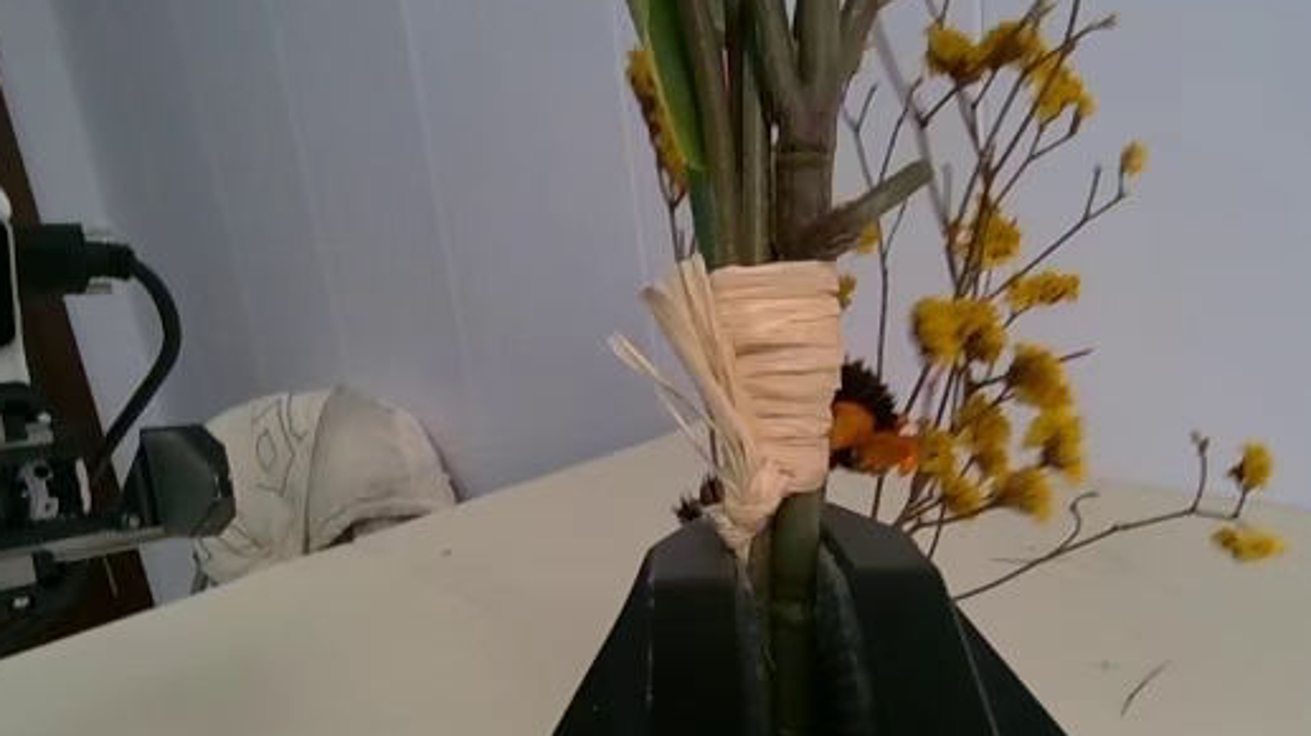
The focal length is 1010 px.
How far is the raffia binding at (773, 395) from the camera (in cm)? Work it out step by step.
Physical size ~ 2.3 cm
Edges: (695, 257), (821, 480)
Apparent size = sqrt((821 - 695)**2 + (480 - 257)**2) = 256 px
Depth = focal length * physical size / apparent size = 1010 * 2.3 / 256 = 9.1 cm
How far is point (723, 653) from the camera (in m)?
0.070
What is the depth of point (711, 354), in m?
0.089
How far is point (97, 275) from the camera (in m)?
0.268
